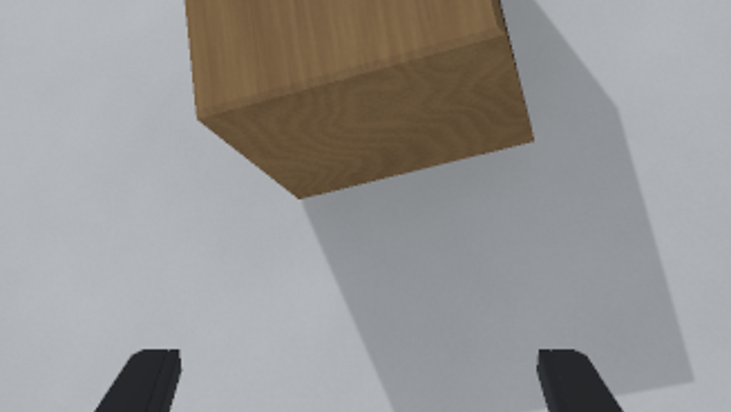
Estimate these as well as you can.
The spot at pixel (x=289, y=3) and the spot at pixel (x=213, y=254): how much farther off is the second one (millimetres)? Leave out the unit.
53
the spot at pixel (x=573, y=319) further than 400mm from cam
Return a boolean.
false
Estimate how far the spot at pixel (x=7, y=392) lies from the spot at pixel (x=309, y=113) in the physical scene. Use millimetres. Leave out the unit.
111
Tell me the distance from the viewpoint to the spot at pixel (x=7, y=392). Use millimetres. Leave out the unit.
207
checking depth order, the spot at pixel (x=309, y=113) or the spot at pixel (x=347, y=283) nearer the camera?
spot at pixel (x=309, y=113)
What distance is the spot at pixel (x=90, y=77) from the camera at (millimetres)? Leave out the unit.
225
